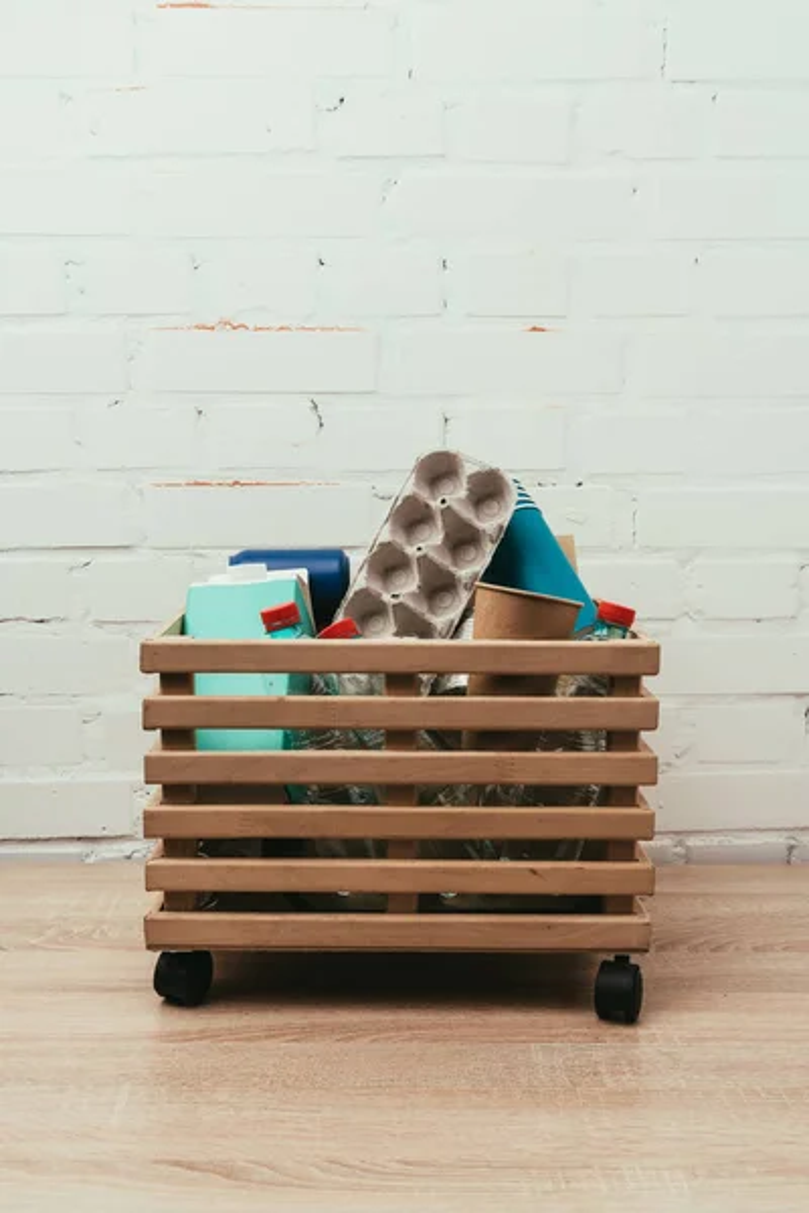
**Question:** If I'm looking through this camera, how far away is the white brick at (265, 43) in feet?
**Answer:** about 7.2 feet

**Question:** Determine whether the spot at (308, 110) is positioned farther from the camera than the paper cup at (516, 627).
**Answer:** yep

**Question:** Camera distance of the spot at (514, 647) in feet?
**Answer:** about 5.9 feet

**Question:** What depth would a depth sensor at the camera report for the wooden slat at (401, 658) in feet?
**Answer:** about 5.9 feet

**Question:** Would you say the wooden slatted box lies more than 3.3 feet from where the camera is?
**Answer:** yep

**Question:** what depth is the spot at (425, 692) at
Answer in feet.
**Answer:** about 6.0 feet

